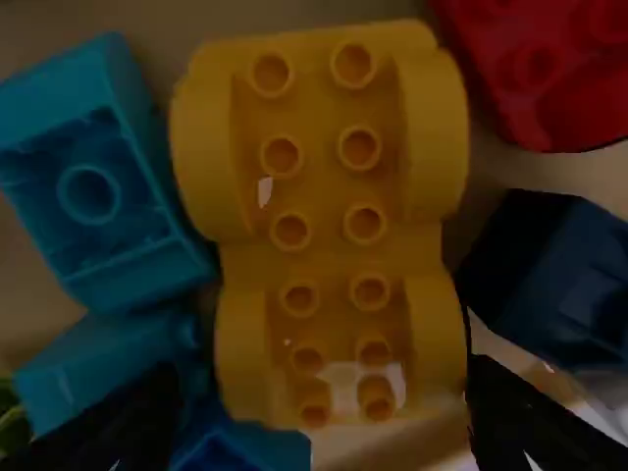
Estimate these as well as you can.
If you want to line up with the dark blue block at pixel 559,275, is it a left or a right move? right
